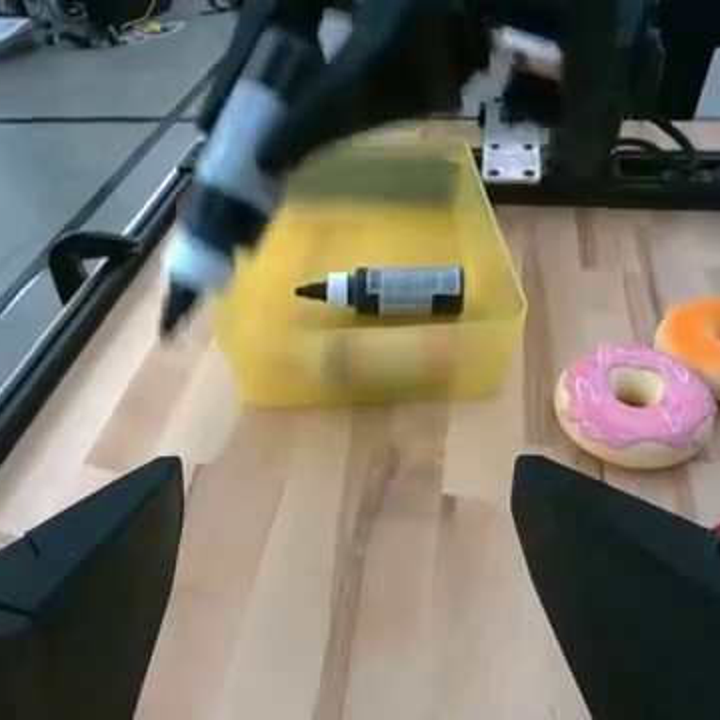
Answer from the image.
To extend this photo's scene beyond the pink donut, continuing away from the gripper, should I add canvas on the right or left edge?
right
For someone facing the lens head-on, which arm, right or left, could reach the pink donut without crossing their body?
left
